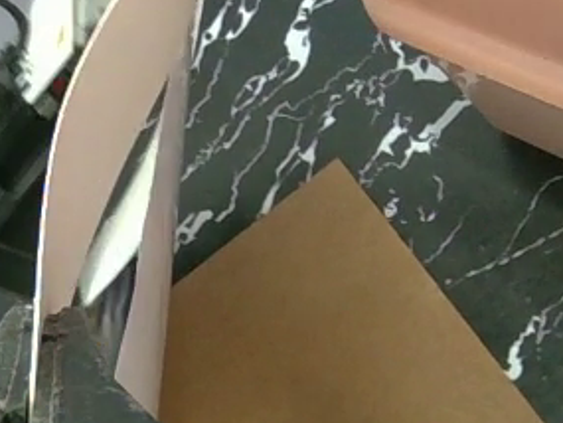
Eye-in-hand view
[request] Distance to the point at (204, 26) exceeds distance to the point at (10, 246) by how much in cm? Round it.
[reply] 13 cm.
[request] depth of the point at (315, 252)
In cm, please. Round it.
[reply] 43 cm.
[request] Which one is more in the foreground, the point at (439, 261) or the point at (178, 259)?
[reply] The point at (439, 261).
[request] Find the distance between the point at (196, 352) and the camera. In cm, please. Round it.
[reply] 43 cm.
[request] how far away is the point at (232, 346) from the camera in this shot
In cm, please. Round it.
[reply] 43 cm.
[request] Measure the straight-line distance from the point at (196, 352) to the point at (232, 346). In cm, please. Round it.
[reply] 2 cm.
